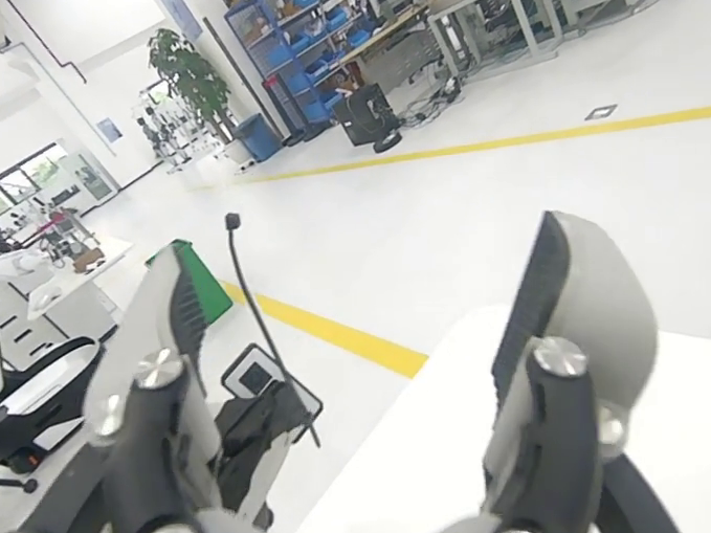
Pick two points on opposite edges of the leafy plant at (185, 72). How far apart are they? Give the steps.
Real size: about 117.0 cm
Endpoints: (151, 40), (228, 111)
Size in the image = sqrt((228 - 151)^2 + (111 - 40)^2) = 105 px
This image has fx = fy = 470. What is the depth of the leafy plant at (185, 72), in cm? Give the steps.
Distance = focal length * real size / size in the image = 470 * 117.0 / 105 = 523.7 cm
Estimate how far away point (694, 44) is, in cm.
236.8
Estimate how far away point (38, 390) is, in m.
2.395
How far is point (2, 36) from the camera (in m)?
6.171
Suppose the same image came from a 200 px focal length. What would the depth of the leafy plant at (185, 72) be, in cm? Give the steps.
Distance = focal length * real size / size in the image = 200 * 117.0 / 105 = 222.9 cm
